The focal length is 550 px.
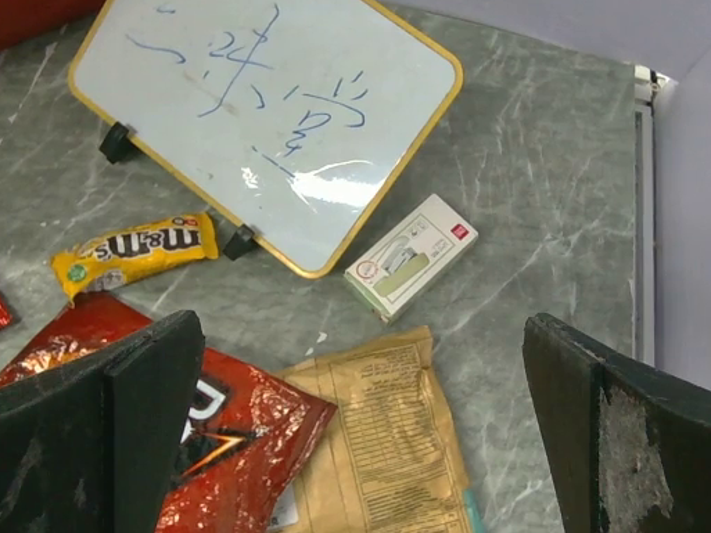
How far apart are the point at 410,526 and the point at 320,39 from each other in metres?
0.378

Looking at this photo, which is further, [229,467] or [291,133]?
[291,133]

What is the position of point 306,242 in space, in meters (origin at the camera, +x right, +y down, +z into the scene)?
(-0.039, -0.019, 0.448)

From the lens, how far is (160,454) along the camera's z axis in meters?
0.122

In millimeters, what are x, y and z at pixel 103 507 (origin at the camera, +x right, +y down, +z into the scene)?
(-44, 42, 97)

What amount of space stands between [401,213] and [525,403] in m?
0.200

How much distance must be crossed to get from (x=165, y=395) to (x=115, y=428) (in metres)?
0.023

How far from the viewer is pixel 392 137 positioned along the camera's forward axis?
424 millimetres

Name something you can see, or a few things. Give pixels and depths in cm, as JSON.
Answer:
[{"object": "small white box", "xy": [410, 255], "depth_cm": 45.2}, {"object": "tan chip bag", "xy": [373, 481], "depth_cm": 39.3}]

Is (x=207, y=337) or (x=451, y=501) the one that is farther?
(x=207, y=337)

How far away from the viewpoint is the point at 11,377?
1.301 feet

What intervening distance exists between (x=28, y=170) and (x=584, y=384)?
524mm

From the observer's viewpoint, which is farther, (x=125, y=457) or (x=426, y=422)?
(x=426, y=422)

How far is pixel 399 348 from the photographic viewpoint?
0.434 meters

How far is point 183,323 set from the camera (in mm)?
135

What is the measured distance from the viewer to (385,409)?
1.358ft

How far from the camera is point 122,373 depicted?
0.103 meters

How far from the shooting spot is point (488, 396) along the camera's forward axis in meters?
0.452
